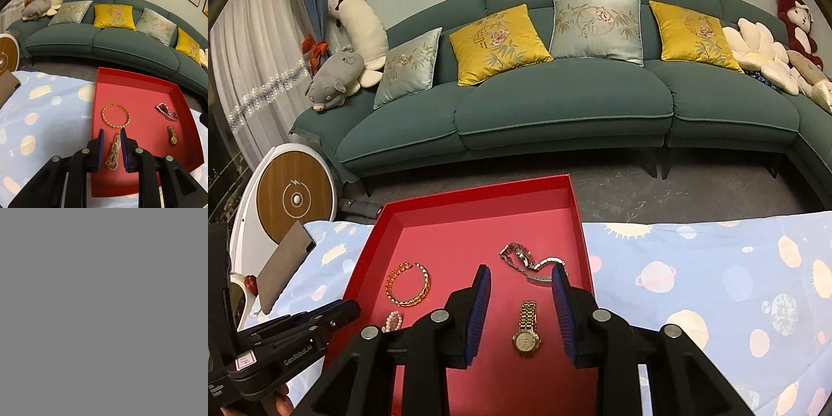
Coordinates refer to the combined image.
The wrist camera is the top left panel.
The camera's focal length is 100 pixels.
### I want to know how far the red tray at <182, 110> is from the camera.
21.0 centimeters

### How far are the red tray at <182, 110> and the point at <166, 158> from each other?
22.9 centimeters

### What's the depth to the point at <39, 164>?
12.5 centimeters

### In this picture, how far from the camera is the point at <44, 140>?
15.4 centimeters

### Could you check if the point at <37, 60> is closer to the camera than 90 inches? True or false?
true

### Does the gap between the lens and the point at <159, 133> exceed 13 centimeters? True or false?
true

